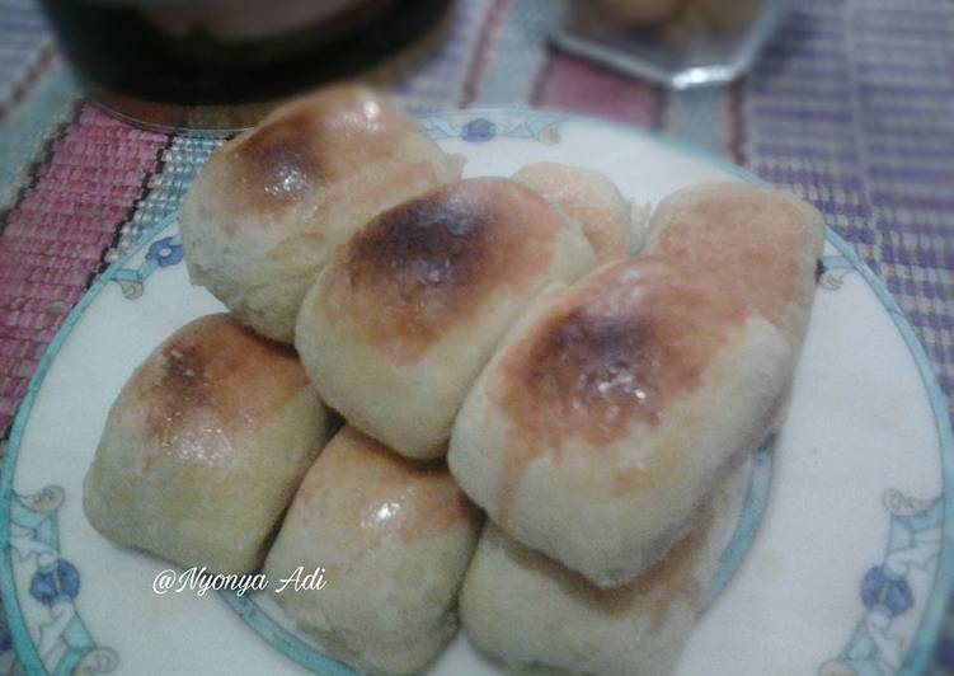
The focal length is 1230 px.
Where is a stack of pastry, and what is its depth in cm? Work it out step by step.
Position in the image: (460, 392)
Opposite edges: (125, 392), (785, 397)
Apparent size = √((785 - 125)² + (397 - 392)²) = 660 px
Real size ≈ 14.5 cm
Distance from the camera = focal length · real size / apparent size = 1230 · 14.5 / 660 = 27.0 cm
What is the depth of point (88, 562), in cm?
29.6
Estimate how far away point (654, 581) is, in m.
0.263
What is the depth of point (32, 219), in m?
0.285
